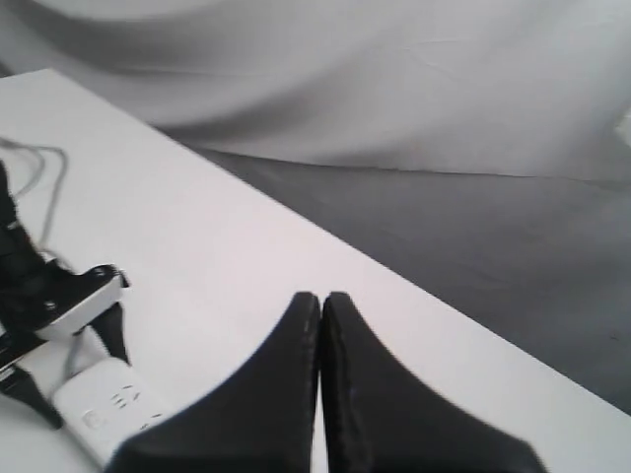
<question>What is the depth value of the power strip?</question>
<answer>Roughly 448 millimetres.</answer>
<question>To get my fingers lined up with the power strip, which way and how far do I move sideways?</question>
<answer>189 millimetres left to line up with the power strip.</answer>
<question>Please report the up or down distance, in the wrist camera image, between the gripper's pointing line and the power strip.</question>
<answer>245 millimetres down.</answer>
